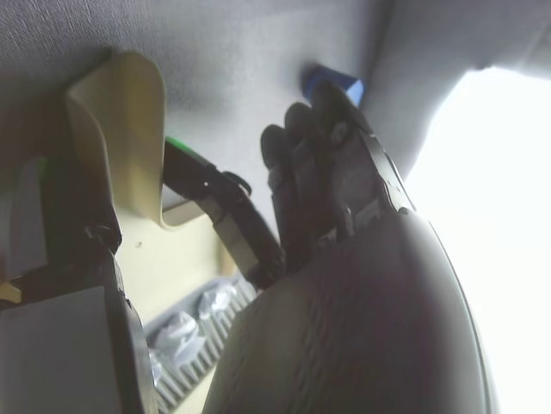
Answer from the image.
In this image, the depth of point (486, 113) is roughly 0.264 m.
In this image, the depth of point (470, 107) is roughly 0.270 m.
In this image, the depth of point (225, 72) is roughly 0.158 m.
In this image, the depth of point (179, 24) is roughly 0.124 m.
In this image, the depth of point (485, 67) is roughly 0.244 m.
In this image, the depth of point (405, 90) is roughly 0.307 m.
